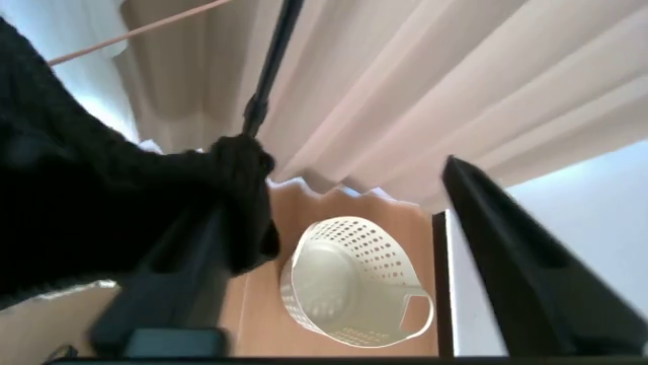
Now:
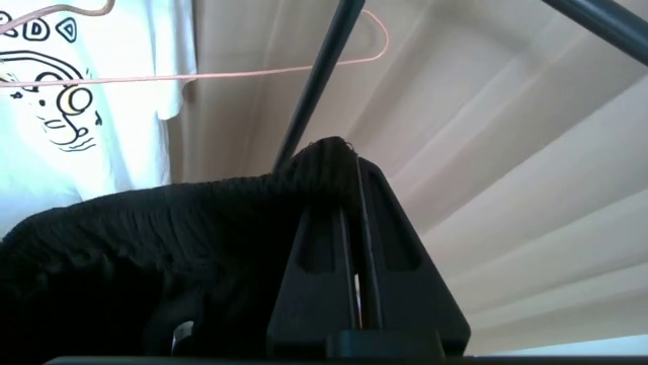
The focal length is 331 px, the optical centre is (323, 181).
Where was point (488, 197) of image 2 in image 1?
[454, 75]
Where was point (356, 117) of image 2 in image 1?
[315, 15]
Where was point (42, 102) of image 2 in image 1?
out of view
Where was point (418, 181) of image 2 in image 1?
[387, 72]
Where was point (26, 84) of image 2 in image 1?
out of view
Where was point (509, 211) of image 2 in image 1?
[474, 84]
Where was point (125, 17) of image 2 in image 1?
out of view
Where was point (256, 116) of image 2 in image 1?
[204, 33]
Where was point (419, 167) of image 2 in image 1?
[387, 58]
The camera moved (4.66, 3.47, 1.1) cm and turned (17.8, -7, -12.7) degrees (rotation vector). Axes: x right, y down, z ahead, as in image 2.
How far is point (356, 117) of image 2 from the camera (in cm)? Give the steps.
In image 1: (315, 15)
Lens distortion: small
With the camera's turn undone = (315, 15) rotated by (-17.8, 7, 12.7) degrees = (377, 134)
Disparity in x = 377 - 356 = 21 px
Pixels from centre = 377 - 323 = 54 px
Depth = (focal length × move right - pixels from centre × move ahead) / disparity = (331 × 4.66 - 54 × 1.1) / 21 = (1542.46 - 59.4) / 21 = 1483.06 / 21 = 70.6 cm
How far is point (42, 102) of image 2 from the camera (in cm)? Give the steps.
In image 1: out of view, so can't triangulate
Depth by eye ≈ 49.5 cm
